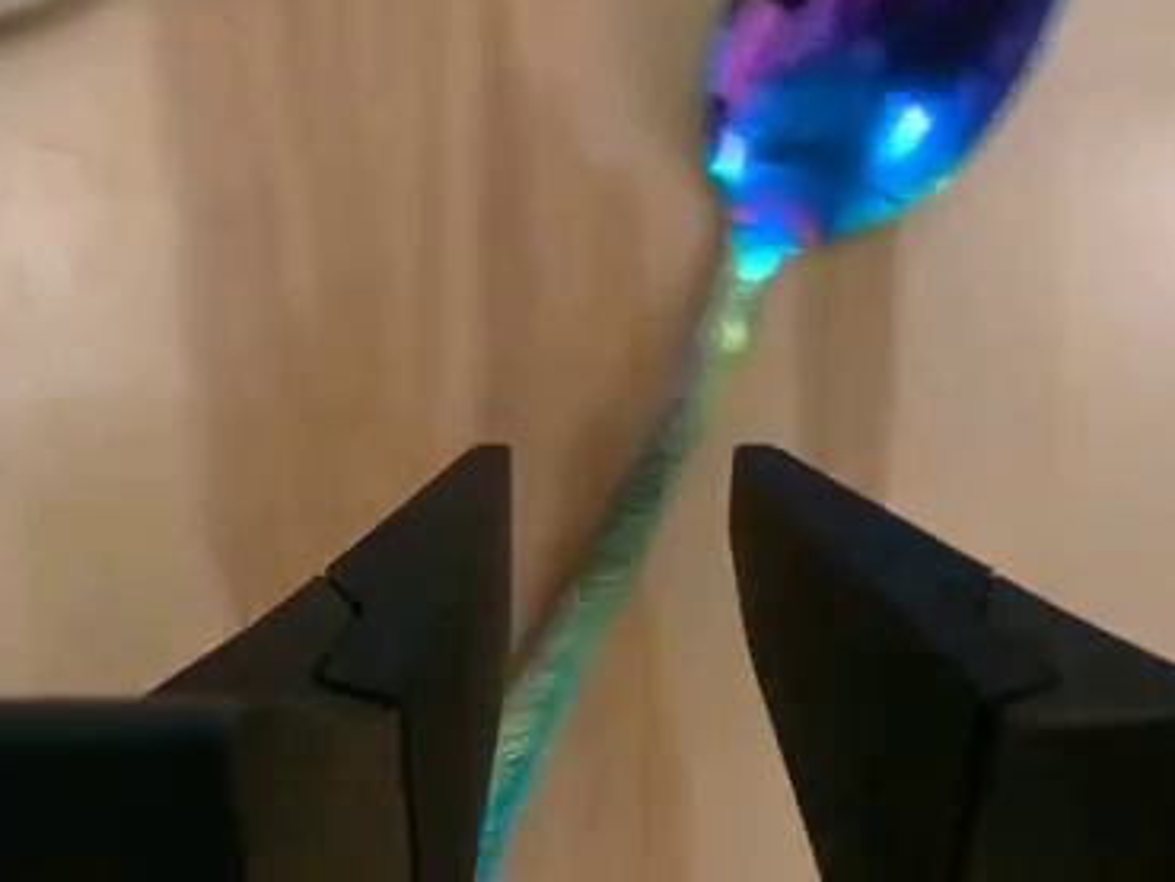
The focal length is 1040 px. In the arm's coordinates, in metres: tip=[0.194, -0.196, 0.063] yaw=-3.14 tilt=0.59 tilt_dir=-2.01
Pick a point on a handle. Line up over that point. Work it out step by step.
Handle: at (667, 447)
Where the gripper would land: (530, 501)
Error right in the picture ≈ 0.020 m
Error up in the picture ≈ 0.008 m
Picture right, in the arm's axes = (cos(yaw), sin(yaw)) = (cos(-3.14), sin(-3.14)) = (-1.000, -0.002)
Picture up, in the arm's axes = (-sin(yaw), cos(yaw)) = (0.002, -1.000)
Move = error right * picture right + error up * picture up = 0.020 * (-1.000, -0.002) + 0.008 * (0.002, -1.000) = (-0.020, -0.008) m
Goal = tip + move = (0.194, -0.196) + (-0.020, -0.008) = (0.174, -0.204) m
Distance to move = sqrt((-0.020)^2 + (-0.008)^2) = 0.022 m
Already lined up (within 0.02 m)? 0.022 >= 0.02, so no
